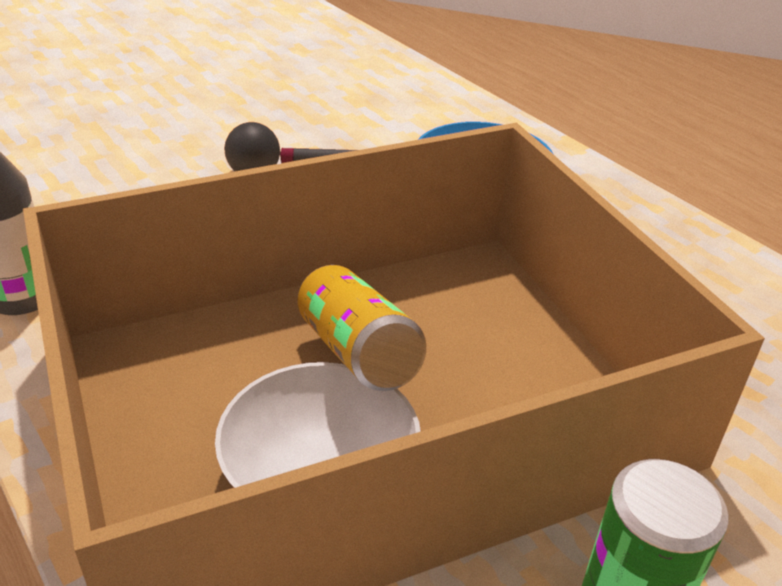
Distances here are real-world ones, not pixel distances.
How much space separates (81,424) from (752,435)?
1.519 ft

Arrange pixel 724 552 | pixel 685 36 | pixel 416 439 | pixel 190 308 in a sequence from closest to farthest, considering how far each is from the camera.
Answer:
pixel 416 439 → pixel 724 552 → pixel 190 308 → pixel 685 36

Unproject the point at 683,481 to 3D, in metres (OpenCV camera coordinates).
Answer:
(0.139, 0.090, 0.395)

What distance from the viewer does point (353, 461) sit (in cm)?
41.6

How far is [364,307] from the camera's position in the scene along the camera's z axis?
0.55 m

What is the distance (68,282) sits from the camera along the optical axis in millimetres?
624

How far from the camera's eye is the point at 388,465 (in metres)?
0.43

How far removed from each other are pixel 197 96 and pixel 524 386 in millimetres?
591

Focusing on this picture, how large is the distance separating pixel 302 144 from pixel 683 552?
658 mm

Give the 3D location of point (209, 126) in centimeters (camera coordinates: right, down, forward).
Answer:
(-20.6, -19.0, 94.5)

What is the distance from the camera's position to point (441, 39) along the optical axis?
350.1 cm

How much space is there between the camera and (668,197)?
2.812 ft

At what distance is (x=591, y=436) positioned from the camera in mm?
489

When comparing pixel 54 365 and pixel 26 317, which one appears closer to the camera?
pixel 54 365

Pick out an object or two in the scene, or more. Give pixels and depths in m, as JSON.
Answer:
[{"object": "ball", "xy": [251, 146], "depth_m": 0.819}]

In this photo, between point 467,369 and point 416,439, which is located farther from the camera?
point 467,369

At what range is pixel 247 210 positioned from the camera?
25.57 inches

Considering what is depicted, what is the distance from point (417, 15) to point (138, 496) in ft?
11.41
